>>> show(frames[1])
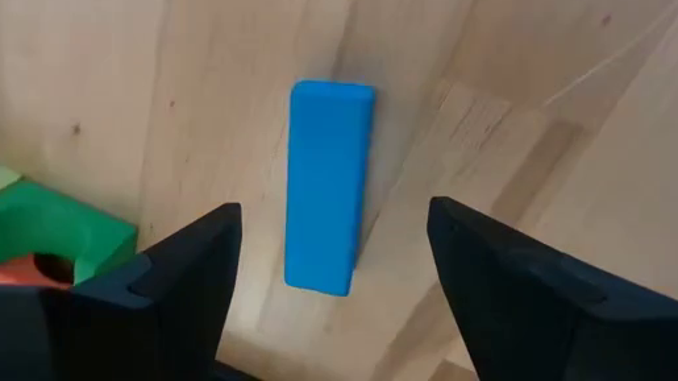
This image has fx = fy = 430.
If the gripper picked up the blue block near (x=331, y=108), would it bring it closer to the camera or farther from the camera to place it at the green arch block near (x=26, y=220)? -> farther
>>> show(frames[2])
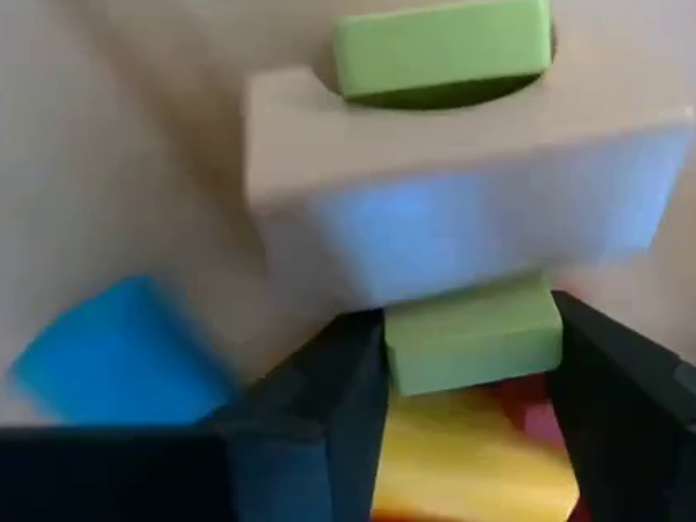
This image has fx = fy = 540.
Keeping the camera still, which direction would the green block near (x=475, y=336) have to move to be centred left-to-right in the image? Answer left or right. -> left
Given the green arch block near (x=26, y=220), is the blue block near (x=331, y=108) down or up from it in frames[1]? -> up
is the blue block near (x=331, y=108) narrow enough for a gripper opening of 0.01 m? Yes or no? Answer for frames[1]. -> no
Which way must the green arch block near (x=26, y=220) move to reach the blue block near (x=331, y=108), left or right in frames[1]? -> right
